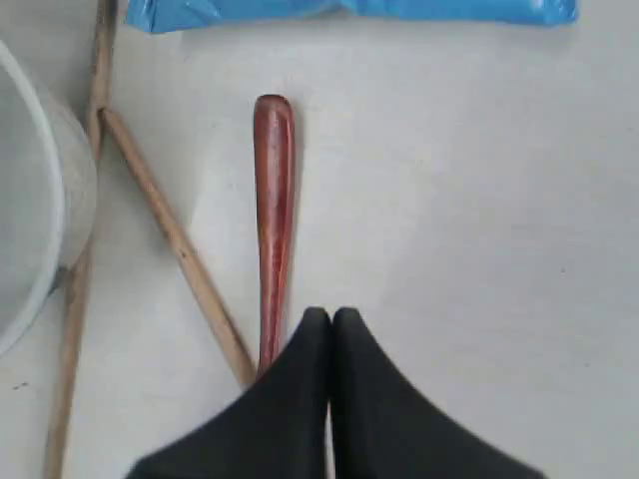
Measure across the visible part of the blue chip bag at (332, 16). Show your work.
Actual span ~ 13.5 cm
Edge pixels: (127, 16), (576, 16)
Span in the image = 576 - 127 = 449 px
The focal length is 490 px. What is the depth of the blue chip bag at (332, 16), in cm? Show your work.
Distance from the camera = focal length * actual span / span in the image = 490 * 13.5 / 449 = 14.7 cm
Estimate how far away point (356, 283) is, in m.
0.18
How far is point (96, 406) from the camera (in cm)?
21.3
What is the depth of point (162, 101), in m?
0.19
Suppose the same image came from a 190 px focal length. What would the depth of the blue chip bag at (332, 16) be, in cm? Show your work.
Distance from the camera = focal length * actual span / span in the image = 190 * 13.5 / 449 = 5.7 cm
